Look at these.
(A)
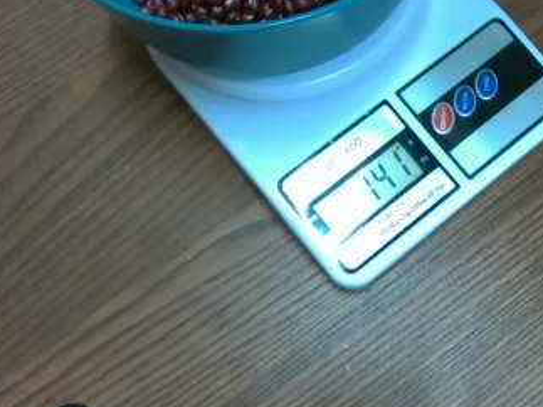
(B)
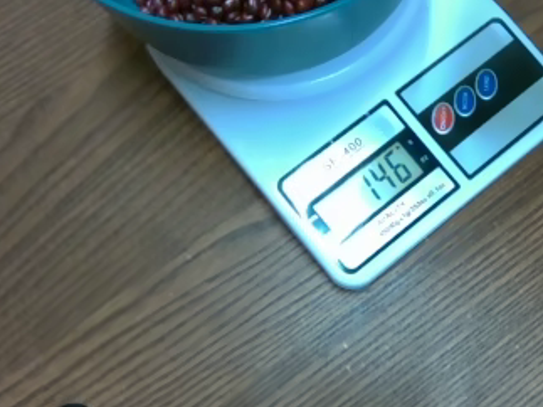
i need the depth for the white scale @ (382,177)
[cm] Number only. 25.5
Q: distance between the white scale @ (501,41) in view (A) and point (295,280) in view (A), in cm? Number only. 15.7
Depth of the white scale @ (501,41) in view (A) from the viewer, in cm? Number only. 26.3
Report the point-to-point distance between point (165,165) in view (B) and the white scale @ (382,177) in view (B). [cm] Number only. 11.2
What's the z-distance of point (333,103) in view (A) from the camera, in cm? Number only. 26.5
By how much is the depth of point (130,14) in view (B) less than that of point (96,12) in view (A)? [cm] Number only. 13.4
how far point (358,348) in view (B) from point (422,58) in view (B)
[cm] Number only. 14.4
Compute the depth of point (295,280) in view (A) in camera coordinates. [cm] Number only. 26.3
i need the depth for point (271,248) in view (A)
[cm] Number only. 27.1
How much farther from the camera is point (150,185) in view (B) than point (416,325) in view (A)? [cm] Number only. 4.6
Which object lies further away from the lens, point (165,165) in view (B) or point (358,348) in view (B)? point (165,165) in view (B)
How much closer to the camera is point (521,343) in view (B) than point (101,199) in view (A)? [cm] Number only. 6.0
